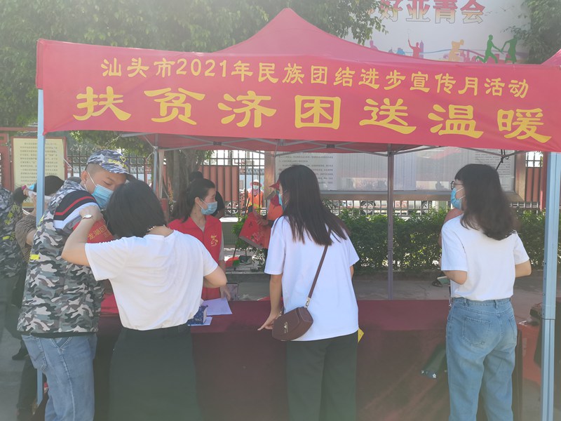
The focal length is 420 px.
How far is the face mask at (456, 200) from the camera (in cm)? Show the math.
Edges: (456, 188), (456, 208)
True span ≈ 10.4 cm
Apparent span = 208 - 188 = 20 px
Distance from the camera = focal length · true span / apparent span = 420 · 10.4 / 20 = 218.4 cm
